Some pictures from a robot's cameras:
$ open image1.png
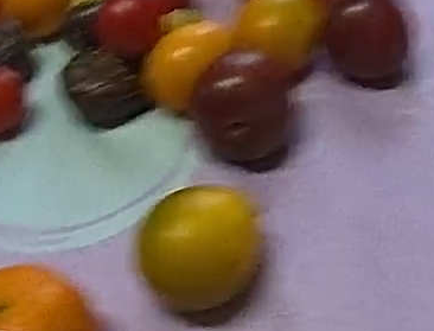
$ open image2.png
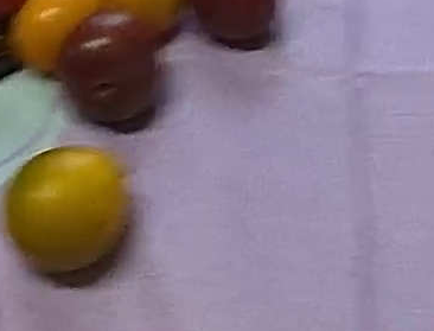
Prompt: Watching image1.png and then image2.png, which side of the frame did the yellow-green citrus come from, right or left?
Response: right

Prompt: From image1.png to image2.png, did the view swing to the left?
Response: no

